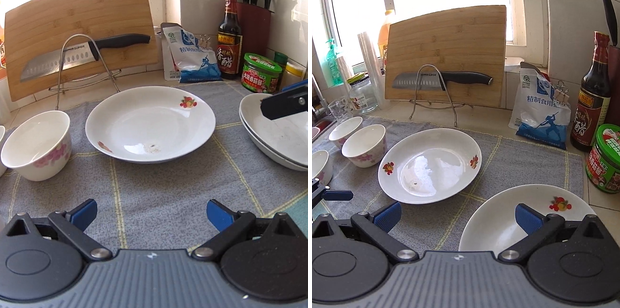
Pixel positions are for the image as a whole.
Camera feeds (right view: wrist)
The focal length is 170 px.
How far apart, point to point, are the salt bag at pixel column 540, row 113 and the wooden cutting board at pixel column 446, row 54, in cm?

25.5 cm.

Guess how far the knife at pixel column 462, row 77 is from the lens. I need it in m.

0.358 m.

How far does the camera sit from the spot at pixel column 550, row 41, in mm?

306 mm.

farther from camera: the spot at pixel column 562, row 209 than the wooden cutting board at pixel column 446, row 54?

No.

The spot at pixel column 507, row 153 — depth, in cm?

32.7 cm.

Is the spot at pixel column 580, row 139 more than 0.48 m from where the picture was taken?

No.

